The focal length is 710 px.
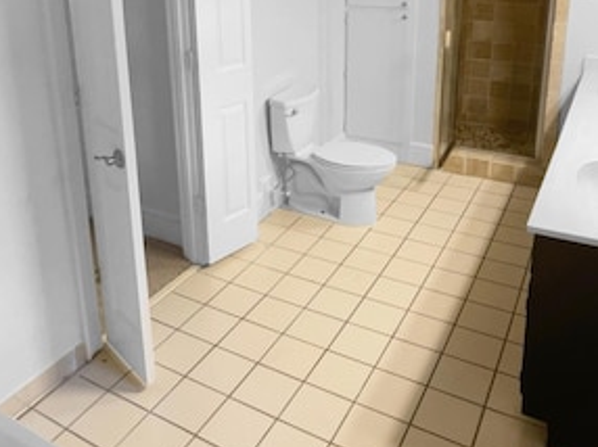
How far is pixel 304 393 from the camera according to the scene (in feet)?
8.73

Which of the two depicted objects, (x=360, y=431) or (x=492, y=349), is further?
(x=492, y=349)

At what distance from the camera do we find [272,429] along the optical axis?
8.05 feet

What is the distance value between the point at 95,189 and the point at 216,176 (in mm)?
1031

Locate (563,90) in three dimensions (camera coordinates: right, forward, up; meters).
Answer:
(1.47, 4.45, 0.74)

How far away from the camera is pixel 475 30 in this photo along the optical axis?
5502 mm

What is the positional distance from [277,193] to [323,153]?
38 cm

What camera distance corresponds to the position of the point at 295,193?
4300 millimetres

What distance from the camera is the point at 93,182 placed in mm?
2507

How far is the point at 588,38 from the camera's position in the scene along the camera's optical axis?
4330mm

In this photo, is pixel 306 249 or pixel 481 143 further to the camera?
pixel 481 143

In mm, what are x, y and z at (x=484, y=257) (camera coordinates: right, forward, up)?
(898, 3751, -184)

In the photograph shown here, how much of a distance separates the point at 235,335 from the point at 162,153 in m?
1.20

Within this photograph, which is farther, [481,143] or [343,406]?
[481,143]

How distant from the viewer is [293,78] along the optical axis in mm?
4187

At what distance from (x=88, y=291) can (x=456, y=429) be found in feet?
4.67

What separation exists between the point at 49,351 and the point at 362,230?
6.72 feet

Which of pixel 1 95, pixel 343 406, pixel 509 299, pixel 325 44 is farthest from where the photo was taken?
pixel 325 44

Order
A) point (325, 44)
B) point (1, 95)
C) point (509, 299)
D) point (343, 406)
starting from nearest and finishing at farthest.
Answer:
point (1, 95) < point (343, 406) < point (509, 299) < point (325, 44)

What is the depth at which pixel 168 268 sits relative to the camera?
3563mm

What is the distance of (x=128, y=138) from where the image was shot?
88.9 inches

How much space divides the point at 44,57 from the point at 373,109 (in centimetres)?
293

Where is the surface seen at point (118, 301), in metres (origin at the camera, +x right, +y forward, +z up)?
(-0.69, 2.62, -0.30)
